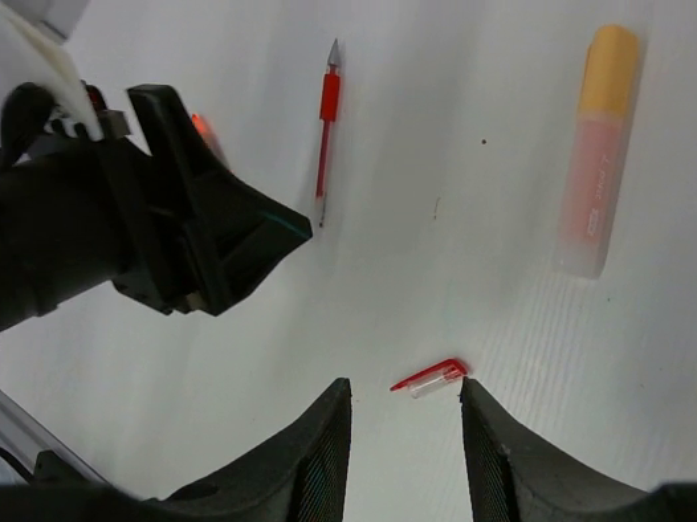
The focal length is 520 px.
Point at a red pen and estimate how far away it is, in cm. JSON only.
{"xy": [330, 93], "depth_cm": 34.0}
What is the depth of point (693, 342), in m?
0.231
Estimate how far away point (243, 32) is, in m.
0.393
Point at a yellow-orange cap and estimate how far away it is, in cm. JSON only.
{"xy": [614, 52], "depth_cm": 23.6}
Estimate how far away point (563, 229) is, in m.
0.262
